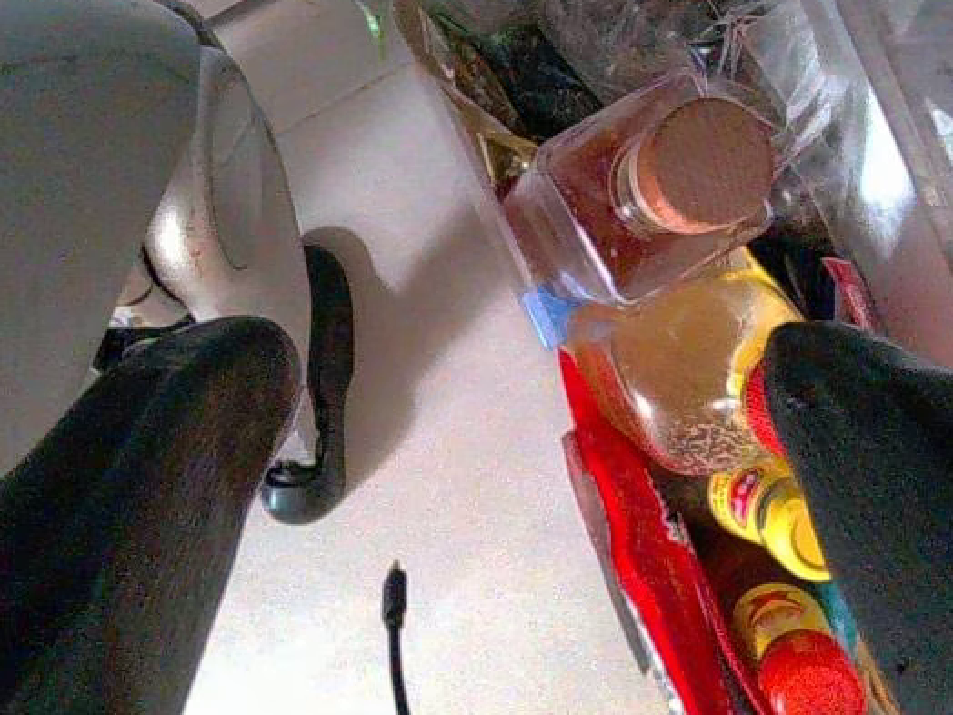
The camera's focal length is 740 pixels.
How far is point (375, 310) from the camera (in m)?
0.603
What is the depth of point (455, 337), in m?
0.601
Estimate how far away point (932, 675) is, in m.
0.068
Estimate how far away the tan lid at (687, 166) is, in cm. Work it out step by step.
Physical span ≈ 3.7 cm
Edge pixels: (631, 166), (772, 166)
Span in pixels = 772 - 631 = 141 px
Depth = focal length * physical span / span in pixels = 740 * 3.7 / 141 = 19.4 cm
